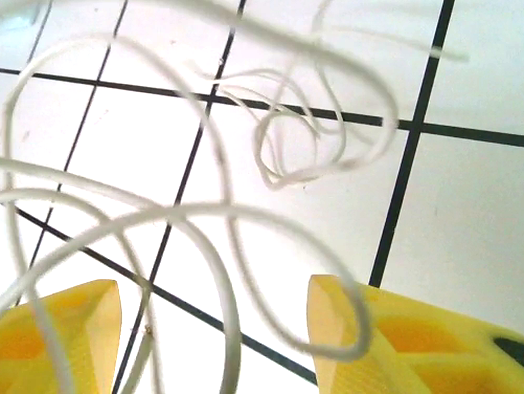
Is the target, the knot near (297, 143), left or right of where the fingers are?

Right.

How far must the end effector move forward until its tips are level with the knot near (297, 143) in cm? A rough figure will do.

10 centimeters.

